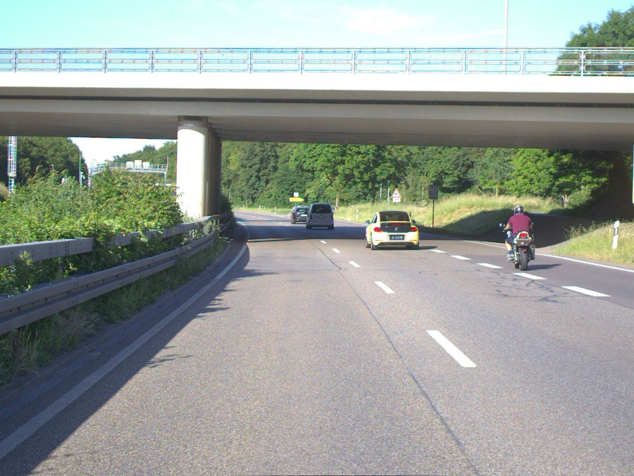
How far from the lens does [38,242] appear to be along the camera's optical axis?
48.8 feet

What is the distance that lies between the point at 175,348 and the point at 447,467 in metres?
7.17

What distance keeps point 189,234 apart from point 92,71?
91.0 ft

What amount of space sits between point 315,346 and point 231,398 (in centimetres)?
419

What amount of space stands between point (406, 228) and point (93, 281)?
114 ft

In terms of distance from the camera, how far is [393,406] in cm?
1049

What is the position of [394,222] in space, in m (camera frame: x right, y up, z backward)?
(2.86, 0.57, -50.13)

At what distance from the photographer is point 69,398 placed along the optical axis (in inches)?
427

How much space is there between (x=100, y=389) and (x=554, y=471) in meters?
4.78

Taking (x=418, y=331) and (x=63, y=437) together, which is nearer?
(x=63, y=437)

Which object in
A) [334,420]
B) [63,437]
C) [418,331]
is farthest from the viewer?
[418,331]

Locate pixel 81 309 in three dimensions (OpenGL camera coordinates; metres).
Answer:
(-2.65, -0.80, -15.28)

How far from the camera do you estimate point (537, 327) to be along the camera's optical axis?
683 inches

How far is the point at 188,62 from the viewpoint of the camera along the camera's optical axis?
179 feet

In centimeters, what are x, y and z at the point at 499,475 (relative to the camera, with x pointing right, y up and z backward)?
(105, -135, -775)

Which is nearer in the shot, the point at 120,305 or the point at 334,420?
the point at 334,420

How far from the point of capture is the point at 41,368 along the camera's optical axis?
39.7ft

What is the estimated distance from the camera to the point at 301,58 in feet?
173

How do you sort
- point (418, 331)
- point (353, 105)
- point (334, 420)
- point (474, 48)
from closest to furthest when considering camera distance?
point (334, 420) < point (418, 331) < point (474, 48) < point (353, 105)

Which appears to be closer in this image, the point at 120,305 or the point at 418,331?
the point at 418,331

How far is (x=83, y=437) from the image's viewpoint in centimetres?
912

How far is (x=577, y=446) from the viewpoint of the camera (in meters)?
8.70

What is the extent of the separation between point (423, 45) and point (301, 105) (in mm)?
6876
